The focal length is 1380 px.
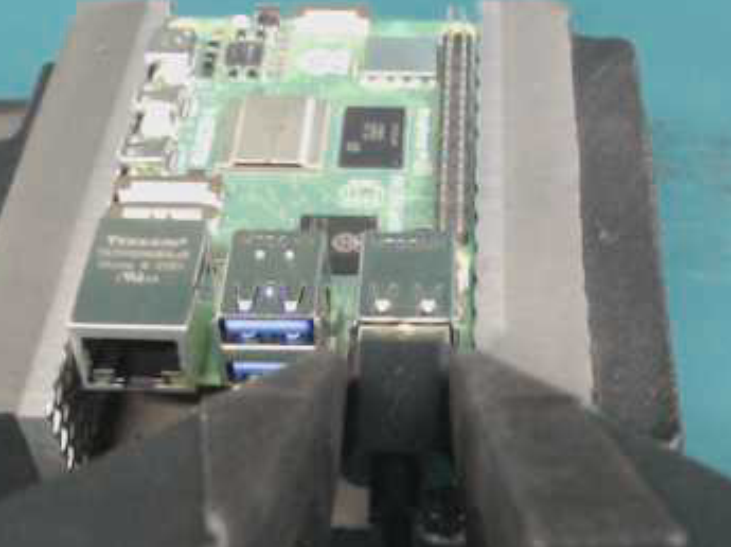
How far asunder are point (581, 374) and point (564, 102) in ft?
0.20

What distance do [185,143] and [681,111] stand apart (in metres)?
0.14

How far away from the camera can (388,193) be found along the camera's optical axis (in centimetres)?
21.7

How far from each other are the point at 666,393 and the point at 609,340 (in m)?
0.01

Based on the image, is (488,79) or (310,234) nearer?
(310,234)

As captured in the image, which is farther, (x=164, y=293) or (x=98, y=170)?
(x=98, y=170)

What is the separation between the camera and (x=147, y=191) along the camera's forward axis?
0.21 metres

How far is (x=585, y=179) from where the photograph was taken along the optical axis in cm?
22.7

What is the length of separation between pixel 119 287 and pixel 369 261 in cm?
3.4

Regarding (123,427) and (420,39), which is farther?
(420,39)

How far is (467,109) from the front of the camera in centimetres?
23.0

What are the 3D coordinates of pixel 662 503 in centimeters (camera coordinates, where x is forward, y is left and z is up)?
(9.4, -2.0, -1.6)

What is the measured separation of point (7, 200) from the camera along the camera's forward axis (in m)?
0.22

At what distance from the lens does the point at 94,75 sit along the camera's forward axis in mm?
240

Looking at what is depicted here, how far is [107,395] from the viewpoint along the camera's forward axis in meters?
0.21

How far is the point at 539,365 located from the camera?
0.19 metres

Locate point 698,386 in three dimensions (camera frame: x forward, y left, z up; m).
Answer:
(0.256, -0.062, -0.021)

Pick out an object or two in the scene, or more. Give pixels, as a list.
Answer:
- USB (397, 380)
